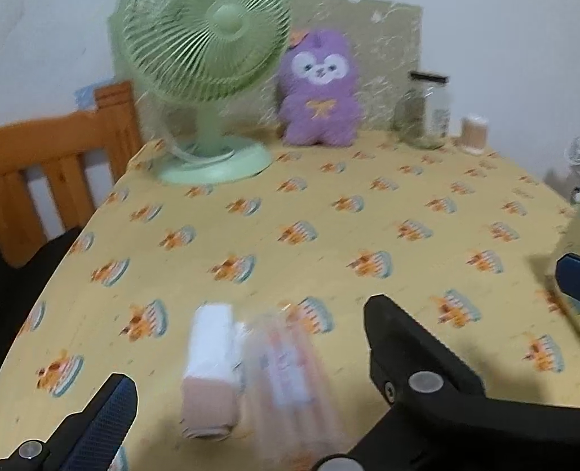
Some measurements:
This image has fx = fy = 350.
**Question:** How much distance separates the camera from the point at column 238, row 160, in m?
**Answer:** Roughly 0.470 m.

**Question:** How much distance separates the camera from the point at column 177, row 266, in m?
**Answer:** Roughly 0.292 m.

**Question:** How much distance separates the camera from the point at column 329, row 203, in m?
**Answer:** Roughly 0.390 m.

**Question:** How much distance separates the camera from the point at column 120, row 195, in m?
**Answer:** Roughly 0.431 m.

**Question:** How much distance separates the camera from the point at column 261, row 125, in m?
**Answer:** Roughly 0.656 m.

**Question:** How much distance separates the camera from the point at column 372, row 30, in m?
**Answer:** Roughly 0.575 m.

